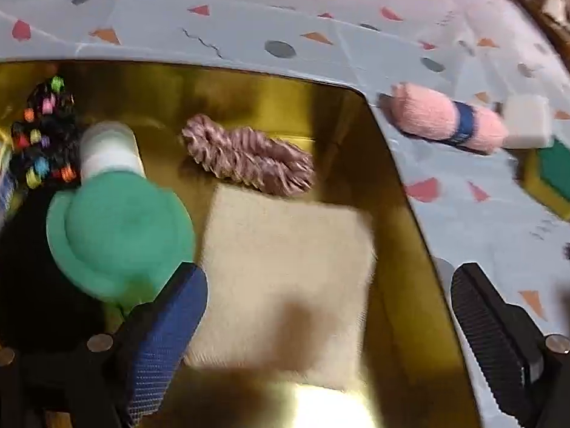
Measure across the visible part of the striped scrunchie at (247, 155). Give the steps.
Physical size ≈ 8.2 cm
Edges: (181, 138), (313, 176)
Apparent size = sqrt((313 - 181)^2 + (176 - 138)^2) = 137 px
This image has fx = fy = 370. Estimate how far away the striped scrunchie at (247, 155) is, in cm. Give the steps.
Distance from the camera = focal length * physical size / apparent size = 370 * 8.2 / 137 = 22.1 cm
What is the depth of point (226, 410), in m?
0.141
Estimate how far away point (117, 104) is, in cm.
21.3
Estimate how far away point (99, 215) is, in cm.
14.2
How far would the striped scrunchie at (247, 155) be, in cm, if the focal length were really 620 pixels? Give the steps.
Distance from the camera = focal length * physical size / apparent size = 620 * 8.2 / 137 = 37.1 cm
